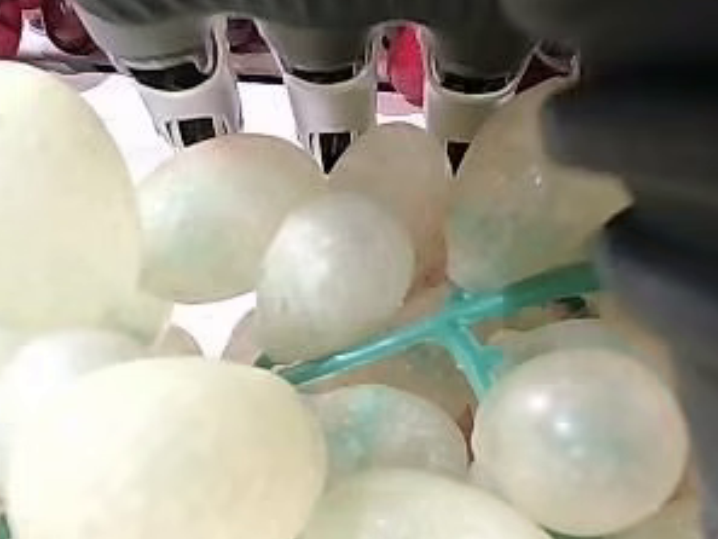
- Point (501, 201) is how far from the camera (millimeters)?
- 106 mm
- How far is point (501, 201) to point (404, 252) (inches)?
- 0.6 in
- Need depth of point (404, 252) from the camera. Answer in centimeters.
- 11.3 cm
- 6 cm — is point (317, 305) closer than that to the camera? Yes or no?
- no
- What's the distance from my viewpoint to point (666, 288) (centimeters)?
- 6.1 cm
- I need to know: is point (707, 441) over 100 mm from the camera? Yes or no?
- no
